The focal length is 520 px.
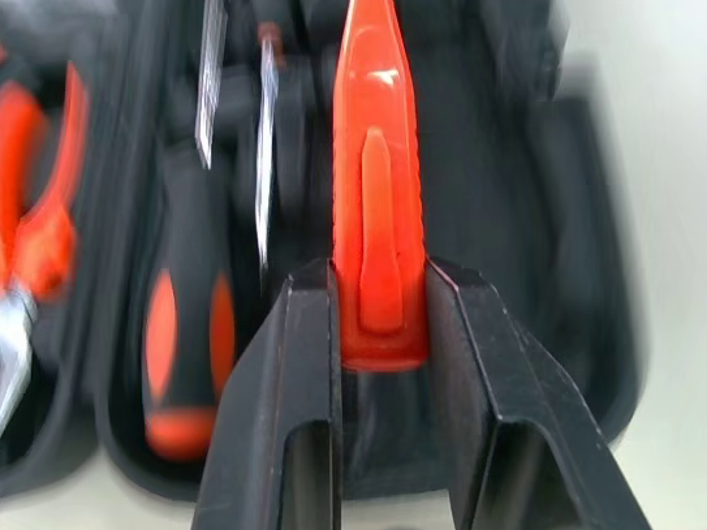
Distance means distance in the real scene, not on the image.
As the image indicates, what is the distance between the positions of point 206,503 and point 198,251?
10.1 cm

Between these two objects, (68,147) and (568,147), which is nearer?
(568,147)

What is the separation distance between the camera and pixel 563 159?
0.13m

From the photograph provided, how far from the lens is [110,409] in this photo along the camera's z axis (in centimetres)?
13.5

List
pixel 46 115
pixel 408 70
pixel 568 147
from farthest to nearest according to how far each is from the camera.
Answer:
pixel 46 115
pixel 568 147
pixel 408 70

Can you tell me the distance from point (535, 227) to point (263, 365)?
99mm

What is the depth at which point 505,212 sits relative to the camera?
149mm

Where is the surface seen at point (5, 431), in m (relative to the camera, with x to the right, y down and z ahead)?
(-0.102, 0.049, 0.148)

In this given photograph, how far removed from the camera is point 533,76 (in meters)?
0.14

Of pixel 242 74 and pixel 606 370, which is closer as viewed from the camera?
pixel 606 370

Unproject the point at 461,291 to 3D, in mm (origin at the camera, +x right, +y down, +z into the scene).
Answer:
(16, 4, 80)

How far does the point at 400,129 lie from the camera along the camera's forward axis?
0.10m

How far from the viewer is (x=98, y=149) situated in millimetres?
169

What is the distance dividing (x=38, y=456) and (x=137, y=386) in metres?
0.03

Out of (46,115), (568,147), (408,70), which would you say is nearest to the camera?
(408,70)

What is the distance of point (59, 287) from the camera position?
0.525 feet

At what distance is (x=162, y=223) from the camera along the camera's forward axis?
15.5 cm

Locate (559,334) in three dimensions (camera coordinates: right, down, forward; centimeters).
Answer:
(5.0, 1.7, 12.8)

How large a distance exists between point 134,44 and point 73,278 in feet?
0.30

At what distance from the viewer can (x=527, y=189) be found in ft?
0.48

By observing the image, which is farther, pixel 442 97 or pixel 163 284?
pixel 442 97

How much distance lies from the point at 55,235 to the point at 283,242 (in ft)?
0.25

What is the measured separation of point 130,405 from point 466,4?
16.3cm
